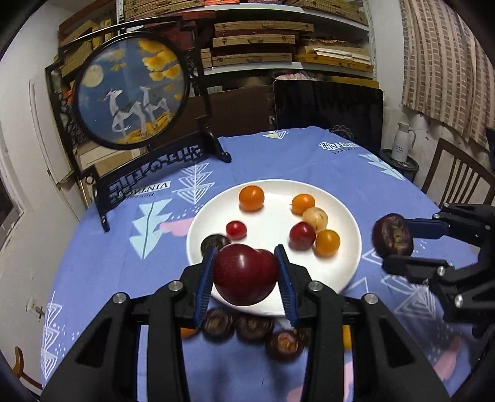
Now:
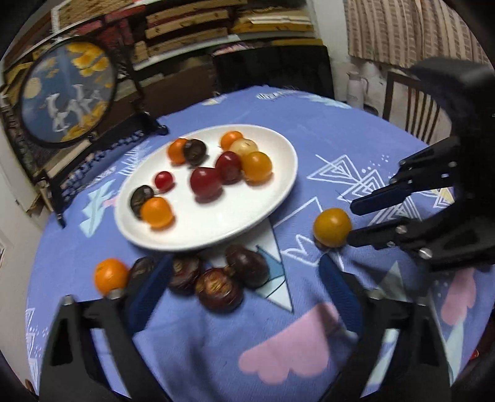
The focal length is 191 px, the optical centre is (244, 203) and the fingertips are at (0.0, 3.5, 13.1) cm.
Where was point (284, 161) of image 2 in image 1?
[349, 242]
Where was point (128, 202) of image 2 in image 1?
[199, 244]
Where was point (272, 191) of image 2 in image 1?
[336, 271]
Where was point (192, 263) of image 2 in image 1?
[264, 322]
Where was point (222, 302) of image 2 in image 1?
[288, 355]
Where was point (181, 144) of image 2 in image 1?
[256, 195]
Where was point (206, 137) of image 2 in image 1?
[277, 188]
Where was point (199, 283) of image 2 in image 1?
[272, 340]
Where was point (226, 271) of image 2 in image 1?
[295, 334]
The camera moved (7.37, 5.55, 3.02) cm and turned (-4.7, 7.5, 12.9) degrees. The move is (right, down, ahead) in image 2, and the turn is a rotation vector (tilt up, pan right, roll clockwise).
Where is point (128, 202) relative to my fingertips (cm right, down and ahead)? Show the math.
Same point in image 1: (199, 244)
Lens distortion: too large to triangulate
Estimated depth ≈ 23.4 cm
Right of the camera ≈ -16.5 cm
Down from the camera ≈ -0.2 cm
Offset = (right, down, depth) - fingertips = (-16.5, -0.2, 23.4) - (0.0, 3.5, 13.1) = (-16.5, -3.7, 10.3) cm
Between the fingers? no
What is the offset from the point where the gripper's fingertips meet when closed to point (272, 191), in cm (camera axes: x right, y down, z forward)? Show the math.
Same point in image 1: (336, 271)
Lens distortion: too large to triangulate
Estimated depth ≈ 22.1 cm
Right of the camera = (x - centre x) · depth / focal length = (272 - 244) · 22.1 / 191 = 3.2 cm
Down from the camera = (y - centre y) · depth / focal length = (191 - 203) · 22.1 / 191 = -1.4 cm
Offset = (right, down, depth) - fingertips = (3.2, -1.4, 22.1) - (0.0, 3.5, 13.1) = (3.2, -4.9, 9.0) cm
Between the fingers? no
